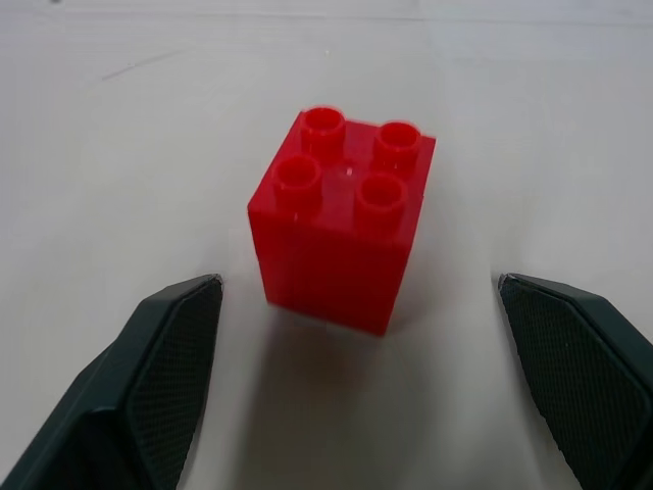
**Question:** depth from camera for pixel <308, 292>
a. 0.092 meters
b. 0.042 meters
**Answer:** a

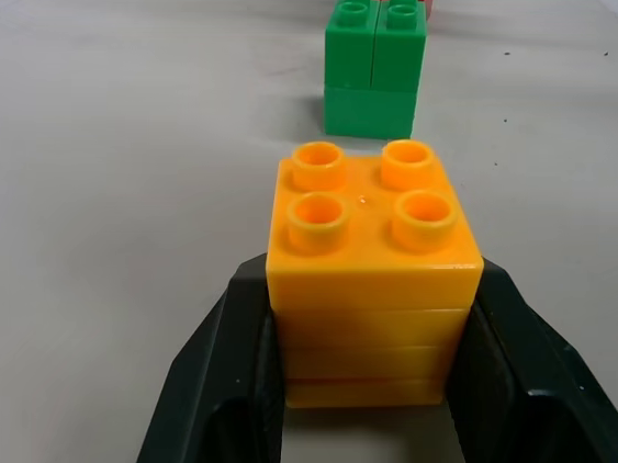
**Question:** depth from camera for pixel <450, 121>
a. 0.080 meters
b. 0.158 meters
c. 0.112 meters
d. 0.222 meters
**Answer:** b

